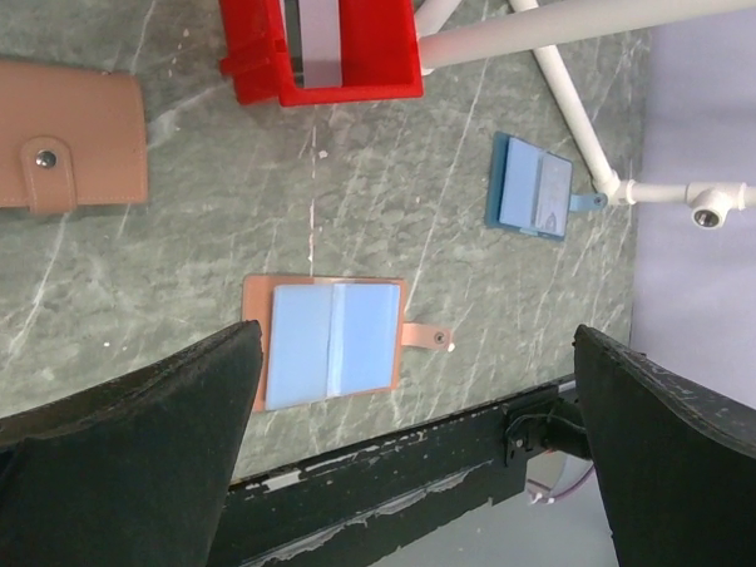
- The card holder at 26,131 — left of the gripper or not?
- Yes
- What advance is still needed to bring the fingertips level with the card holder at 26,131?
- 15.4 cm
